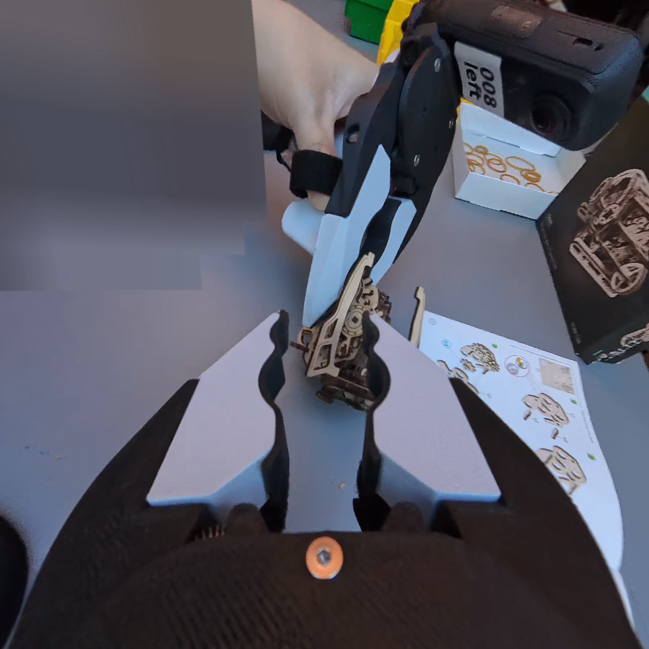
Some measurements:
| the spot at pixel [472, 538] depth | 5.3 cm |
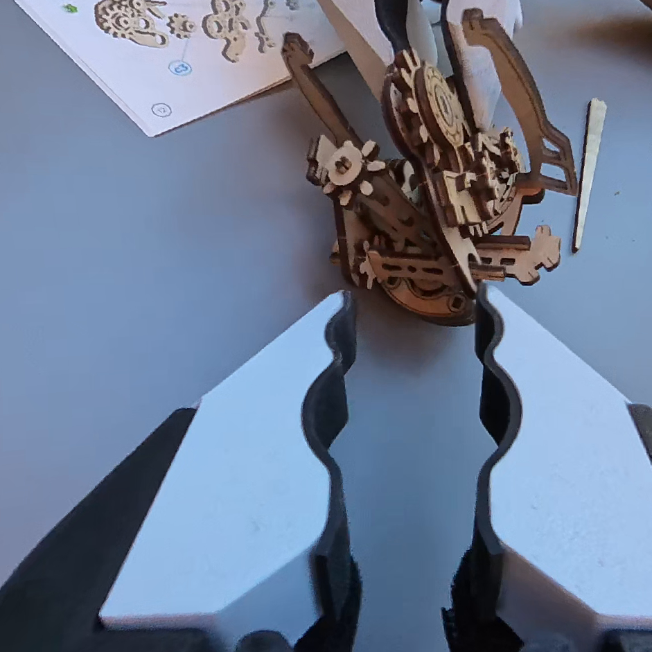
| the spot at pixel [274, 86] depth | 23.1 cm |
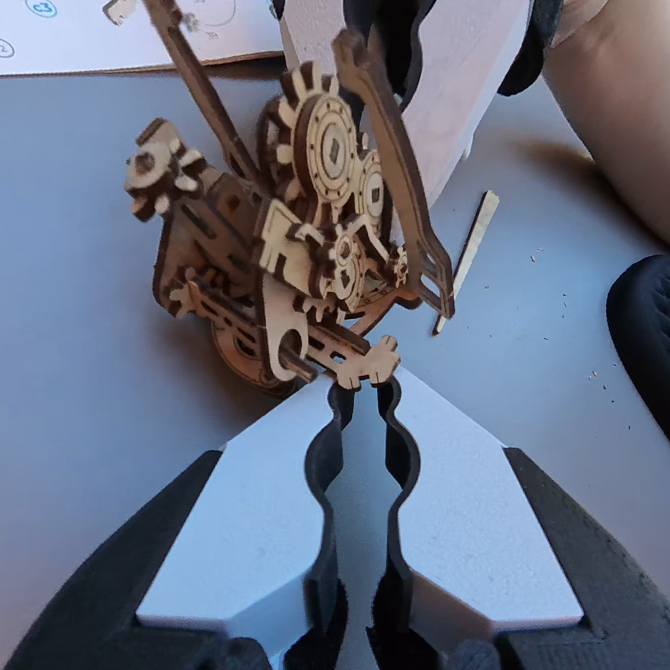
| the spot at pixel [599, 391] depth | 23.1 cm |
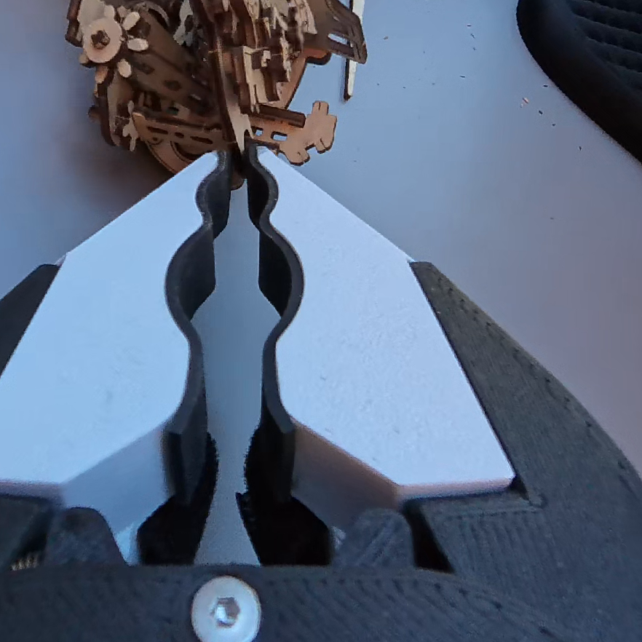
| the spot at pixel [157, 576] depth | 5.7 cm |
